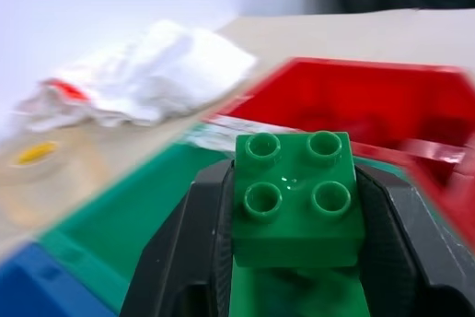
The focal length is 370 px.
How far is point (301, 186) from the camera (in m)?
0.09
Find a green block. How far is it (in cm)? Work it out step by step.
Location: (295, 195)
Edges: (296, 133), (296, 266)
Size in the image = 266 - 133 = 133 px
Physical size ≈ 3.5 cm
Distance = focal length · physical size / size in the image = 370 · 3.5 / 133 = 9.7 cm
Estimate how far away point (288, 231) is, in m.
0.08
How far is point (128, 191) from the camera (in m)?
0.20
